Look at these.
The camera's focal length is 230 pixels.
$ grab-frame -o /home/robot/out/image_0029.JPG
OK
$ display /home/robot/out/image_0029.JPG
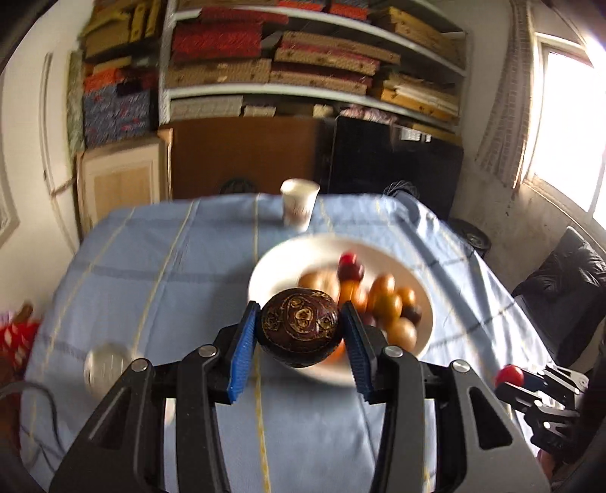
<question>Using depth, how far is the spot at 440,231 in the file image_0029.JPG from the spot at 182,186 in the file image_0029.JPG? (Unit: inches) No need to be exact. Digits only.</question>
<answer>48</answer>
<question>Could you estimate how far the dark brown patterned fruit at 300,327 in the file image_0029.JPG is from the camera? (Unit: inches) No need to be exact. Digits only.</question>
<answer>4</answer>
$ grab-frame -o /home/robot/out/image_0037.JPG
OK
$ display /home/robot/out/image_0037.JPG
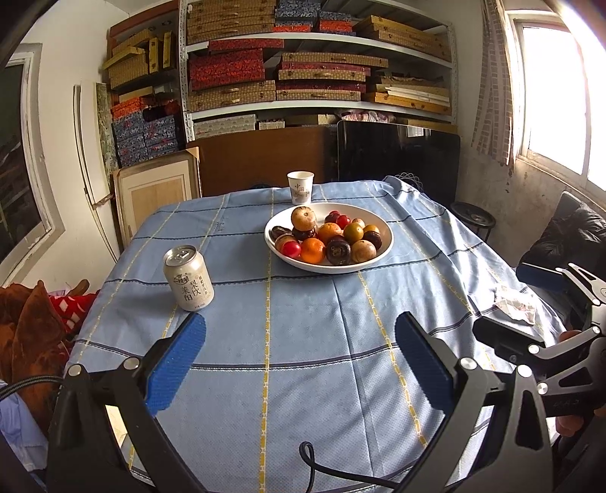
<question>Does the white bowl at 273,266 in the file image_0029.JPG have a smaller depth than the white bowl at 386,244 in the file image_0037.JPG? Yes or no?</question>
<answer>yes</answer>
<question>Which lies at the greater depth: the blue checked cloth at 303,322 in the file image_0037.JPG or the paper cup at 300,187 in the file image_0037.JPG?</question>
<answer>paper cup</answer>
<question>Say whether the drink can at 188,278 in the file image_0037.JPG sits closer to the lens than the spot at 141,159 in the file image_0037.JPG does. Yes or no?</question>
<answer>yes</answer>
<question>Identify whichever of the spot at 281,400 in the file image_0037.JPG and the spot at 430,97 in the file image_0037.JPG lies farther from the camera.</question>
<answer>spot at 430,97 in the file image_0037.JPG</answer>
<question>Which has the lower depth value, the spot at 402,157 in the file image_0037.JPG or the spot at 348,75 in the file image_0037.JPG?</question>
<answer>spot at 348,75 in the file image_0037.JPG</answer>
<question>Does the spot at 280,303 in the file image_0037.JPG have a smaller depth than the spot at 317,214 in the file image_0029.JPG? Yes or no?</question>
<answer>yes</answer>
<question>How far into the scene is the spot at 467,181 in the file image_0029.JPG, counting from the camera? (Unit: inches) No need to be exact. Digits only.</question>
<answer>51</answer>
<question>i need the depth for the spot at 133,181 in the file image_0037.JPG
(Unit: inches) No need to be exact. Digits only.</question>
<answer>47</answer>
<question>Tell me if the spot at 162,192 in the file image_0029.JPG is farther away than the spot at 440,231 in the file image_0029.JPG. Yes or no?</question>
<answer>yes</answer>
